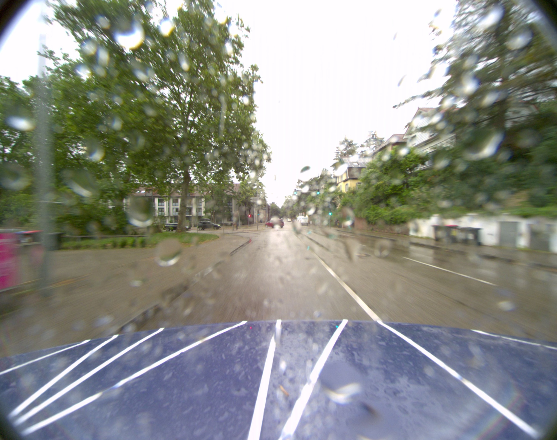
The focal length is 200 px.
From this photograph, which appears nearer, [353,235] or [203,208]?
[353,235]

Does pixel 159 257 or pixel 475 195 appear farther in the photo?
pixel 475 195

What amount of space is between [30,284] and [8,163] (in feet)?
123

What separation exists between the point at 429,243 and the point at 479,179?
4.97m

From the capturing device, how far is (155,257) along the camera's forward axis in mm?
8269

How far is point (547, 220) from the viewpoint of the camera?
7.85m

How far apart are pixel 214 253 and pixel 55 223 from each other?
11142 mm

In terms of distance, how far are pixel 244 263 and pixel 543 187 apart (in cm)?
1287

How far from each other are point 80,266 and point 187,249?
4.12m

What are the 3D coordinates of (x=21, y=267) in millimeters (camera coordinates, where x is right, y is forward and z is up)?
(-4939, 3748, -871)

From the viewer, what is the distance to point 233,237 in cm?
1894

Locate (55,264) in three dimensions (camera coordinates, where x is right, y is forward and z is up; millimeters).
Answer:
(-8406, 7325, -1579)

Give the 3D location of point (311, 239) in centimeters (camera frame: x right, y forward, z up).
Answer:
(245, 1514, -132)

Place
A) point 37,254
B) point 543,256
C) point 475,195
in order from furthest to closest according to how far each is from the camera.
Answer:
point 475,195 > point 543,256 > point 37,254

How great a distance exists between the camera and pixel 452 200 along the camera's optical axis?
571 inches

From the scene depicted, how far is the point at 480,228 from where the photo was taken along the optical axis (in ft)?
34.2

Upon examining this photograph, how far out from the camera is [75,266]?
6777 millimetres

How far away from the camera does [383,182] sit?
22.1m

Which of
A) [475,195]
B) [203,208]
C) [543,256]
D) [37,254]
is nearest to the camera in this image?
[37,254]

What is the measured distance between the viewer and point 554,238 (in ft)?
25.1

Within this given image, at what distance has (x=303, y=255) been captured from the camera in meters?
8.46

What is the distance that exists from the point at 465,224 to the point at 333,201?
98.2ft
